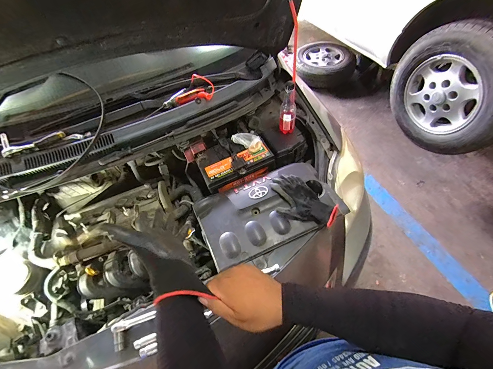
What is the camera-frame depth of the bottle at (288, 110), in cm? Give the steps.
Opposite edges: (290, 81), (286, 134)
Actual size across the line of sight ≈ 19.1 cm
Apparent size = √((290 − 286)² + (134 − 81)²) = 53 px
Focal length ≈ 240 px
Depth = focal length × actual size ÷ apparent size = 240 × 19.1 ÷ 53 = 86.5 cm
